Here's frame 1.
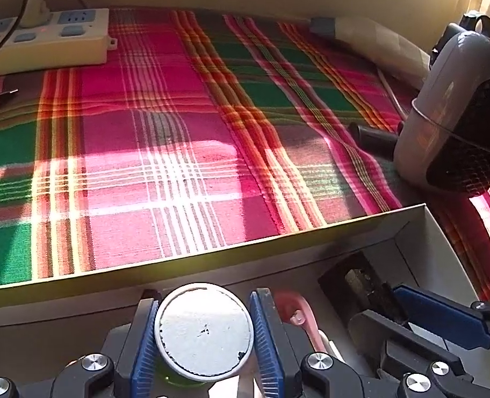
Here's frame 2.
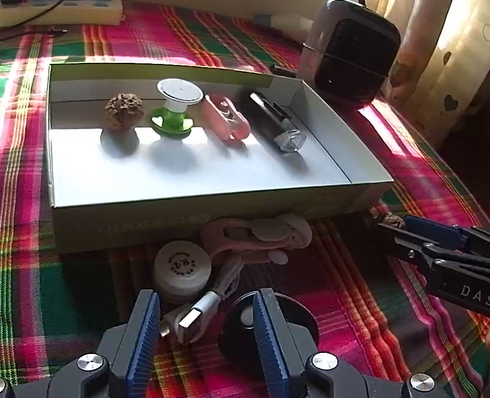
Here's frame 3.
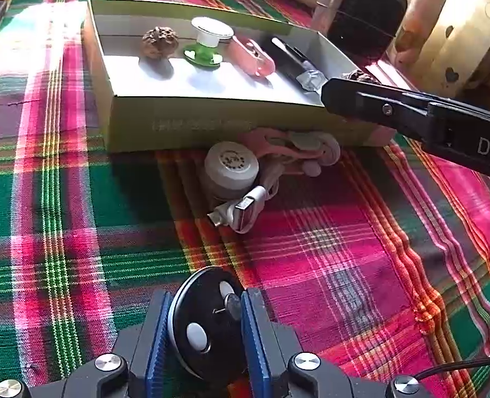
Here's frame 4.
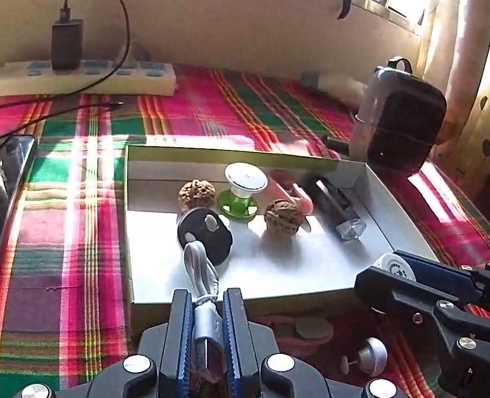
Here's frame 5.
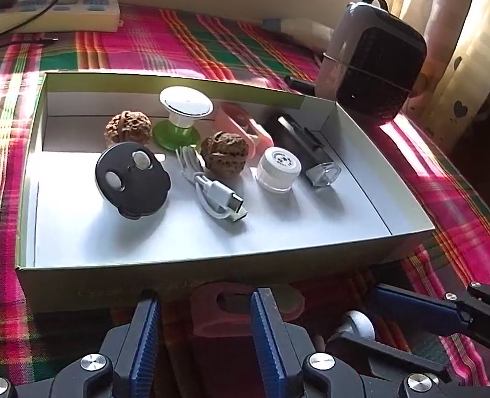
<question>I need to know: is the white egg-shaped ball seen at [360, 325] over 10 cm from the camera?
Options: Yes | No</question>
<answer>Yes</answer>
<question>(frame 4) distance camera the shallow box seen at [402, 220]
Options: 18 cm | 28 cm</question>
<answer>28 cm</answer>
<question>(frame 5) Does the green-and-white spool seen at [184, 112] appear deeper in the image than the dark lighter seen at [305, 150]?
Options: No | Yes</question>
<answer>No</answer>
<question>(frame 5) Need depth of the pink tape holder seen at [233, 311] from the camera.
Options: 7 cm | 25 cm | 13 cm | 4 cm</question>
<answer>13 cm</answer>
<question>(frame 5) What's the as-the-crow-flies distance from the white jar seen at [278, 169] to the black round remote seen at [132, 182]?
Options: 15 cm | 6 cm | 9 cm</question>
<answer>9 cm</answer>
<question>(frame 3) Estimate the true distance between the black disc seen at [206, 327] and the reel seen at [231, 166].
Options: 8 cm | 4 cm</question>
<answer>8 cm</answer>
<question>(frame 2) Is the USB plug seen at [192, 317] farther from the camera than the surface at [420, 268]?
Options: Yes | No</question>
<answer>No</answer>
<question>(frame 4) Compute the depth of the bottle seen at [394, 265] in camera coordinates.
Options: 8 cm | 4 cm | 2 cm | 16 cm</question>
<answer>16 cm</answer>
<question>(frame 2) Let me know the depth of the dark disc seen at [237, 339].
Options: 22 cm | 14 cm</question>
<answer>14 cm</answer>
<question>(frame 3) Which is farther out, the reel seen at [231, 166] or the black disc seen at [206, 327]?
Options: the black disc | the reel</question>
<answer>the reel</answer>
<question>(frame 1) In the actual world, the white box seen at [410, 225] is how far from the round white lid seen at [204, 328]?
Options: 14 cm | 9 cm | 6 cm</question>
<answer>14 cm</answer>
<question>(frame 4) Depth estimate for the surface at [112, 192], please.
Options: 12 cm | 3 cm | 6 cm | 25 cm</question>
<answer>25 cm</answer>
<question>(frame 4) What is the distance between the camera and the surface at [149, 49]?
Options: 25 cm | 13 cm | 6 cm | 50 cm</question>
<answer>50 cm</answer>
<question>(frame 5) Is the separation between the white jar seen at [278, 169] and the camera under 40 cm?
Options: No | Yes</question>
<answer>Yes</answer>
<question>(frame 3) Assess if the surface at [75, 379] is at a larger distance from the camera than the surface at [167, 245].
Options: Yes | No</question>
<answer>No</answer>
